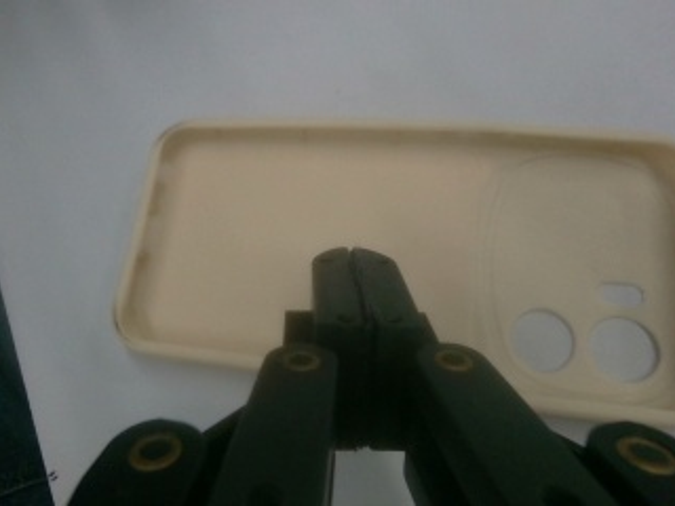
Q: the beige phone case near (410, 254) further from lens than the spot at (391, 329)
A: yes
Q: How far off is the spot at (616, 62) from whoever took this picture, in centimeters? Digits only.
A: 15.7
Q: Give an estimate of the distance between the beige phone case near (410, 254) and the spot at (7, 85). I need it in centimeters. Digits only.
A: 18.2
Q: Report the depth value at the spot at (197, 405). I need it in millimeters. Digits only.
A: 139
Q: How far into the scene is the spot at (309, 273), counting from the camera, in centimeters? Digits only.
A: 14.7
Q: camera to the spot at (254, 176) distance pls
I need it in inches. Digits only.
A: 6.2
